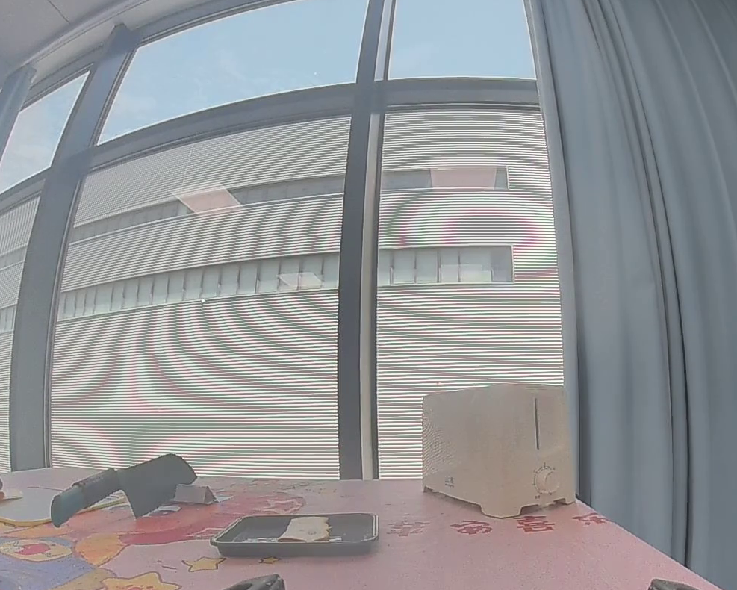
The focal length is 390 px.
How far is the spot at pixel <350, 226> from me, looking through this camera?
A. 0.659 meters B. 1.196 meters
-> B
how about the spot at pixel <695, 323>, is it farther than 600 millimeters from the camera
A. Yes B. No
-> A
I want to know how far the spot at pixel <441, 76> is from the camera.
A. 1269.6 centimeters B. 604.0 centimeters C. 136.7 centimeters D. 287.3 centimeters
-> C
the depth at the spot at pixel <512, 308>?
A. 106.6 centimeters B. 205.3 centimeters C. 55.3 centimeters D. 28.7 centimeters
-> A
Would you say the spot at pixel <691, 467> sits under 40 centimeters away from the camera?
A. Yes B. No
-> B
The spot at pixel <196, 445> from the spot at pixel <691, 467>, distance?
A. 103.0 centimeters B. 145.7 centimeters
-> B
